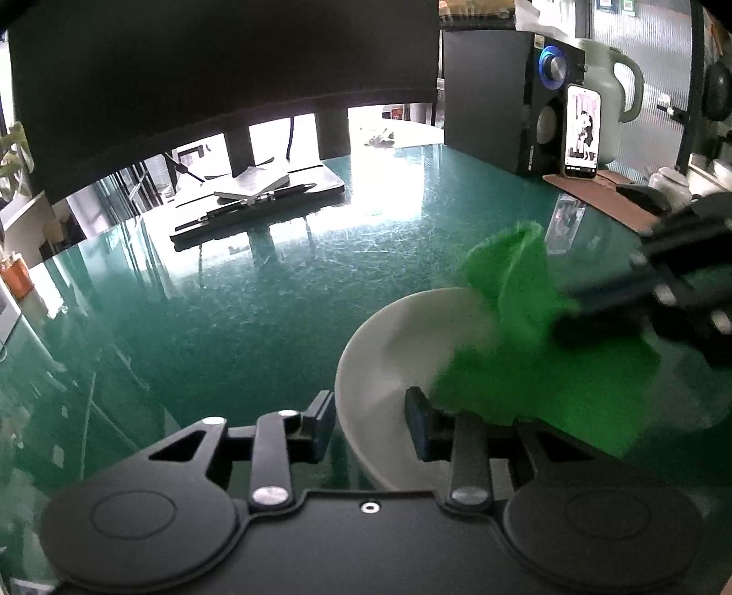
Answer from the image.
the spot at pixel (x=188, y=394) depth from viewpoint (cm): 18.8
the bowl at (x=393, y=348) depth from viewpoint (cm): 15.4
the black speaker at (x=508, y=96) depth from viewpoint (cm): 39.2
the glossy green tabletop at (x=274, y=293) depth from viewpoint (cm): 25.8
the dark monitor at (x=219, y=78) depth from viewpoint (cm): 27.9
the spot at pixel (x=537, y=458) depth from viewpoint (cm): 6.8
